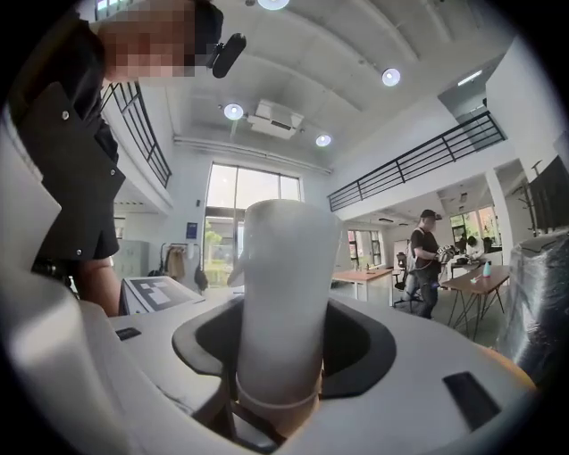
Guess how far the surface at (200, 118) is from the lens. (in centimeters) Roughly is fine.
428

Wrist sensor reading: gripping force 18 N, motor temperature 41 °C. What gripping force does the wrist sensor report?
18 N.

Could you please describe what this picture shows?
A wide-angle view from a gripper shows a pale cylindrical object held upright in a bright, high-ceilinged workspace, with one person close by and another standing in the background near tables.

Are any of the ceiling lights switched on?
Yes, several are lit.

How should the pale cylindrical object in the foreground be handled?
Grip it gently around its sides.

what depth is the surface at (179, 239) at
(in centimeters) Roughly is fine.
409

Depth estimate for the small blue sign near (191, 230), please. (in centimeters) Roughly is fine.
435

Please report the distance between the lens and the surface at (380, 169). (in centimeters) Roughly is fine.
463

